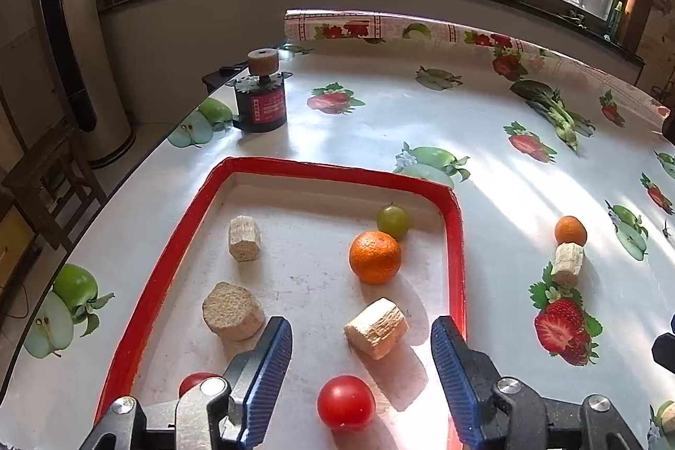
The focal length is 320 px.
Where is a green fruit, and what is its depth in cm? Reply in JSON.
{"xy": [393, 220], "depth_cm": 24.2}
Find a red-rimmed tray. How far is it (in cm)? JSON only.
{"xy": [457, 263], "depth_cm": 21.9}
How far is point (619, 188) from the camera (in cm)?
34.4
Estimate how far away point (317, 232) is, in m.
0.26
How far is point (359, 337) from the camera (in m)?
0.18
